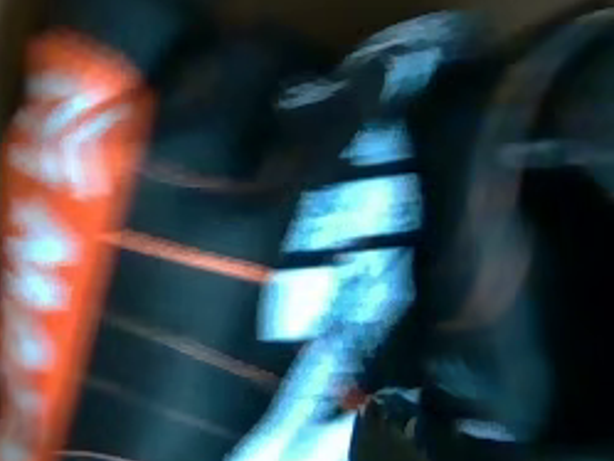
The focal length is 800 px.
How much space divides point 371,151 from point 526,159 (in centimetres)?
3.1

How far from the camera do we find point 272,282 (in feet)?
0.450

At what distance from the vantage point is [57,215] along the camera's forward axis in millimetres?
131

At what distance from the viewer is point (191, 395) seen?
138 mm

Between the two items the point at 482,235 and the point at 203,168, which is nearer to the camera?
the point at 203,168

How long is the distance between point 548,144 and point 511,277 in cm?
2.5

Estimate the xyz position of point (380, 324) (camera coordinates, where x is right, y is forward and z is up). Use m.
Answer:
(0.013, 0.157, -0.017)

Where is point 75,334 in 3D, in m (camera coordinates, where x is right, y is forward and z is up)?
(-0.040, 0.135, -0.018)

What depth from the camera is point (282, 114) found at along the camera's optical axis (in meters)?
0.141

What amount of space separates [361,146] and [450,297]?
0.114ft

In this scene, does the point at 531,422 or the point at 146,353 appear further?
the point at 531,422

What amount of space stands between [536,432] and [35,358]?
0.310 ft

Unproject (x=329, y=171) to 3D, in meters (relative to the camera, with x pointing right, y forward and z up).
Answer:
(0.003, 0.138, 0.010)

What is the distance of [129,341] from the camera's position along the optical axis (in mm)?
135

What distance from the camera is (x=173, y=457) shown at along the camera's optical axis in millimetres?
140

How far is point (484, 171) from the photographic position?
0.504 feet

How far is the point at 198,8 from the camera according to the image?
153 mm

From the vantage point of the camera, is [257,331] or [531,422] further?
[531,422]

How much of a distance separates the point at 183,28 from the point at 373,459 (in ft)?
0.275

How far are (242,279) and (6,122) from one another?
0.174 feet

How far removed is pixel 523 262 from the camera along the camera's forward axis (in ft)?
0.529
